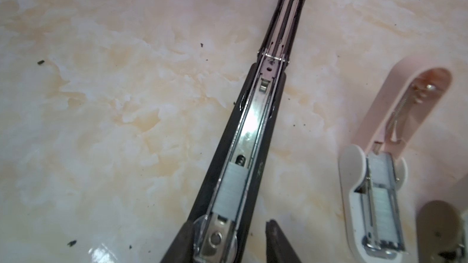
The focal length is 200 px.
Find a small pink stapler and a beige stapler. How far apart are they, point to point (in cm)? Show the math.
Small pink stapler: pixel (373, 171), depth ≈ 12.2 cm
Beige stapler: pixel (464, 239), depth ≈ 10.6 cm
Gap in the image plane ≈ 4.8 cm
Depth gap = 12.2 − 10.6 = 1.6 cm
Total distance = √(gap in the image plane² + depth gap²) = √(4.8² + 1.6²) = 5.1 cm
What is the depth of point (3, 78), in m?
0.165
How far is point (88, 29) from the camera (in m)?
0.196
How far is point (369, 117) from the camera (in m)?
0.121
